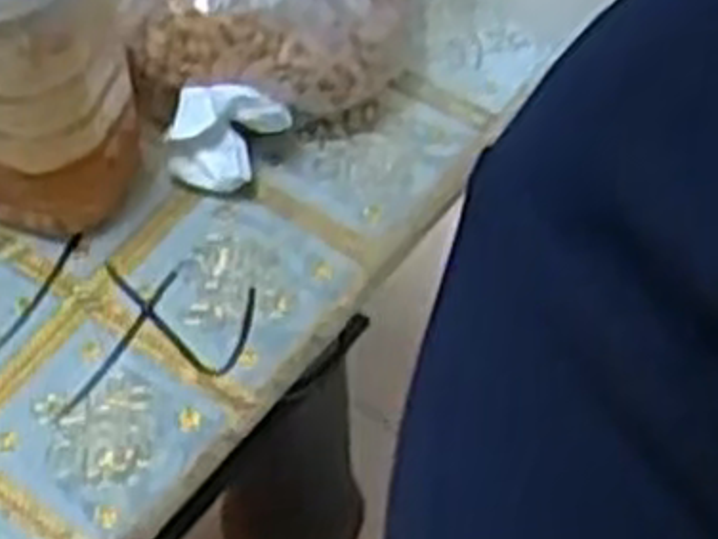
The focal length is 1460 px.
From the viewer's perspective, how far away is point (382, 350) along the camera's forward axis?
42.65 inches

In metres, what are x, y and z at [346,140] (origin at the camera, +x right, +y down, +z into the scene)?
(-0.007, -0.064, 0.732)

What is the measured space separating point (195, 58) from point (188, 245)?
0.089m

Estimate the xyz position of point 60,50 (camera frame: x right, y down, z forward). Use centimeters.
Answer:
(-12.5, -9.1, 60.9)

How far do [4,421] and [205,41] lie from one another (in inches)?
7.97

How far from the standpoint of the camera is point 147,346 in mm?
661

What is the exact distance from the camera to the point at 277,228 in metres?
0.707

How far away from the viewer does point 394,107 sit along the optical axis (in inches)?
29.02

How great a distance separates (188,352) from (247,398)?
35mm

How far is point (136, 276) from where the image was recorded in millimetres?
683

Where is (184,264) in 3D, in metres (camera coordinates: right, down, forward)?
(-0.083, -0.002, 0.688)

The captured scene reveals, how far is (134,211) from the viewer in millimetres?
704

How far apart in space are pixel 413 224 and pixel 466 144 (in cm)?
6.1

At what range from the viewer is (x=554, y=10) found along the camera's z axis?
0.788 metres

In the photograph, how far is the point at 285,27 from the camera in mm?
696

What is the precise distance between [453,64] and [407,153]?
0.213 feet

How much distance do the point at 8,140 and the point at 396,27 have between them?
201 mm

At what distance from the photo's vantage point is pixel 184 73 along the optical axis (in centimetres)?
70.5
